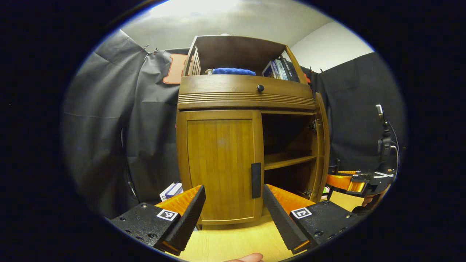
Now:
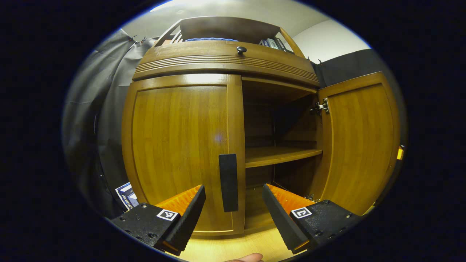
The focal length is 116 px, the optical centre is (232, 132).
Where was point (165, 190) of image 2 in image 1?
[211, 189]
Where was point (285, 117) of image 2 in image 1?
[289, 130]
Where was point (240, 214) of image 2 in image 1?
[260, 203]
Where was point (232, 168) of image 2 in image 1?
[258, 171]
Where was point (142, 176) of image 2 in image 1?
[195, 180]
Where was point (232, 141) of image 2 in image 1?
[256, 155]
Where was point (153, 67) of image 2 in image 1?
[195, 100]
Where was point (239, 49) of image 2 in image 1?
[258, 87]
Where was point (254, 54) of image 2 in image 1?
[268, 89]
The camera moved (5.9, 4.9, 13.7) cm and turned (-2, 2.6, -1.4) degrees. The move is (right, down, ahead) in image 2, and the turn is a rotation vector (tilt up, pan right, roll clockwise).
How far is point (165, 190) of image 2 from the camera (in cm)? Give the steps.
Match in image 1: (211, 189)
Lens distortion: too large to triangulate
Depth by eye ≈ 19.0 cm
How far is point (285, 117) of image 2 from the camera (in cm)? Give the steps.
Match in image 1: (289, 130)
Lens distortion: too large to triangulate
Depth by eye ≈ 49.2 cm
